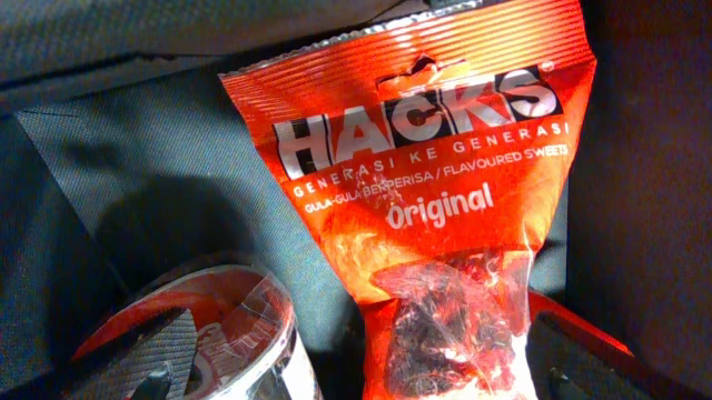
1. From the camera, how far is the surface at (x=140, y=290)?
approx. 13.9 centimetres
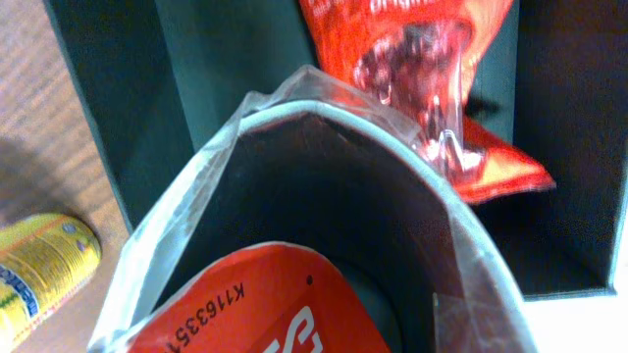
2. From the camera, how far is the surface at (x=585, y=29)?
approx. 12.3 centimetres
